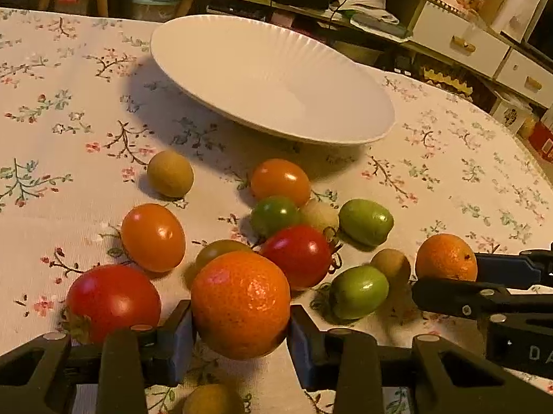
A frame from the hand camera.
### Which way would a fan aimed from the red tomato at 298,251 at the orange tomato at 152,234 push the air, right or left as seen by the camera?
Left.

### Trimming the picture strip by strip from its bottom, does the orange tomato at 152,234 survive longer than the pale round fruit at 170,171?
No.

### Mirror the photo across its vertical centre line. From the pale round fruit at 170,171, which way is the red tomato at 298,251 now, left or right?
Left.

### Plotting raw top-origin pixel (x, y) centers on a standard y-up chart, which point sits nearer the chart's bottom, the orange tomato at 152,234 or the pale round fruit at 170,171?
The pale round fruit.

